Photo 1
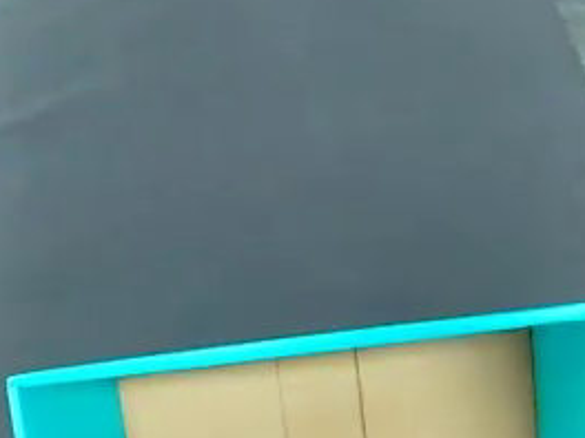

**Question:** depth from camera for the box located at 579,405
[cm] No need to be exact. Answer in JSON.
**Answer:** {"result_cm": 25}

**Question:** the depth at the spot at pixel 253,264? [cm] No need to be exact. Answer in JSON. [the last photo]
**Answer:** {"result_cm": 38}

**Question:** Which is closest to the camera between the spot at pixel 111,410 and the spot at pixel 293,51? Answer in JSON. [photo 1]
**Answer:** {"result": "spot at pixel 111,410"}

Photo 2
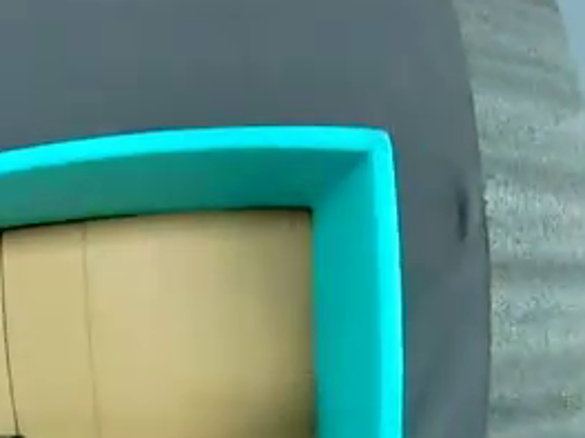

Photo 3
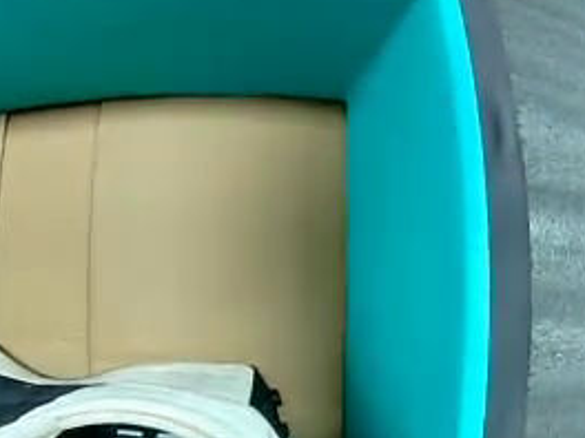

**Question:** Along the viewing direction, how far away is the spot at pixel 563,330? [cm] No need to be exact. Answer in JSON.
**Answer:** {"result_cm": 29}

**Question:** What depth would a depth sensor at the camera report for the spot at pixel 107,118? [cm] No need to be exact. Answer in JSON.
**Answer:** {"result_cm": 26}

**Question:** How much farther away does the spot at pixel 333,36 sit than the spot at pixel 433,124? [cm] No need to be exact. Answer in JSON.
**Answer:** {"result_cm": 5}

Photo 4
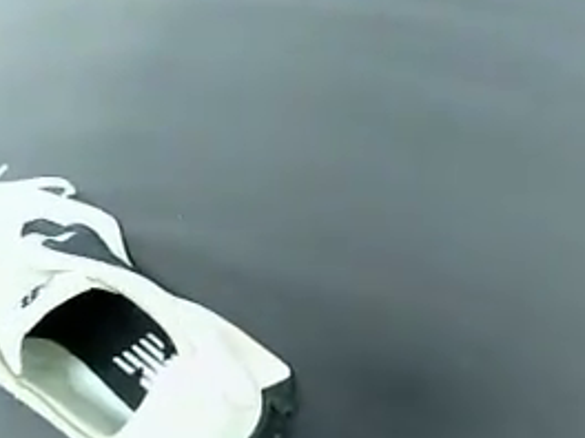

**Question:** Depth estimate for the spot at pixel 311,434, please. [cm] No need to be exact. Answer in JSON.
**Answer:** {"result_cm": 23}

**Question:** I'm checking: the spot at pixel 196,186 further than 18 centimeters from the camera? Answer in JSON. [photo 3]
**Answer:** {"result": true}

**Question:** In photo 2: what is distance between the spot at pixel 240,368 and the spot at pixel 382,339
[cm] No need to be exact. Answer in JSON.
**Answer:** {"result_cm": 15}

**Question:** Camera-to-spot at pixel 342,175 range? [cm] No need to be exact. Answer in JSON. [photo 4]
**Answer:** {"result_cm": 29}

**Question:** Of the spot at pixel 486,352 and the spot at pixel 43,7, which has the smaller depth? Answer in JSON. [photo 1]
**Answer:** {"result": "spot at pixel 486,352"}

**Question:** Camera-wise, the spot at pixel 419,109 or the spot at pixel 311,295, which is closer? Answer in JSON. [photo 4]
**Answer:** {"result": "spot at pixel 311,295"}

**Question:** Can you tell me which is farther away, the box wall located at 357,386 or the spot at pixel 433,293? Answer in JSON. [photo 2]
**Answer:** {"result": "spot at pixel 433,293"}

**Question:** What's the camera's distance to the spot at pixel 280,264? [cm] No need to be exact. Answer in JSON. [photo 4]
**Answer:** {"result_cm": 27}

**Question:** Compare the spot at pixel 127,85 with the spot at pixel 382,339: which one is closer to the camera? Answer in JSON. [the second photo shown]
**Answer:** {"result": "spot at pixel 382,339"}

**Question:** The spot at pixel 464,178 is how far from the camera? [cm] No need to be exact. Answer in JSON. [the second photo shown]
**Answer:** {"result_cm": 33}

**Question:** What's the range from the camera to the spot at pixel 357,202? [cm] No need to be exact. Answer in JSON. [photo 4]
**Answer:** {"result_cm": 28}

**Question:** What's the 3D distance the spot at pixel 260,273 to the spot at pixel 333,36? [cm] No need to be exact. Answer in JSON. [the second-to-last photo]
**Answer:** {"result_cm": 13}

